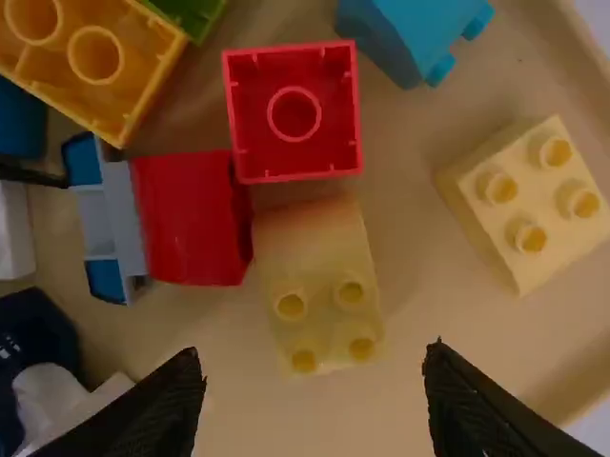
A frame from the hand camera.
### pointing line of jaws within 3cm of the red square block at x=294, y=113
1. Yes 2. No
2. No

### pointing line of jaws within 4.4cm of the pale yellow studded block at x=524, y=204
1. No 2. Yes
1. No

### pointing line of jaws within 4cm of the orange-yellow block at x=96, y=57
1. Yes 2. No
2. No

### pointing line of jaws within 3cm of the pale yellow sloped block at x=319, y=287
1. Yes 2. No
1. Yes

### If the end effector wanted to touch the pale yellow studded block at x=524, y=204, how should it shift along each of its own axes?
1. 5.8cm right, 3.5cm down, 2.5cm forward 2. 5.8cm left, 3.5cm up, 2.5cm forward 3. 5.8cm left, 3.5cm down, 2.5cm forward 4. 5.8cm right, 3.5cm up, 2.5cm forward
4. 5.8cm right, 3.5cm up, 2.5cm forward

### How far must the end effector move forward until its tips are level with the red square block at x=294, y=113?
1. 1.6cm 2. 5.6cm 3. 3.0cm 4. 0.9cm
3. 3.0cm

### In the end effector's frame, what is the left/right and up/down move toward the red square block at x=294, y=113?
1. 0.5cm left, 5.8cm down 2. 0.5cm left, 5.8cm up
2. 0.5cm left, 5.8cm up

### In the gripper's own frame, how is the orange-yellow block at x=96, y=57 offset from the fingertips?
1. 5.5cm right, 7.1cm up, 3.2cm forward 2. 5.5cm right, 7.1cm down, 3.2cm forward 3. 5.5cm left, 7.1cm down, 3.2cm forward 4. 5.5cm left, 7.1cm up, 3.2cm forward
4. 5.5cm left, 7.1cm up, 3.2cm forward

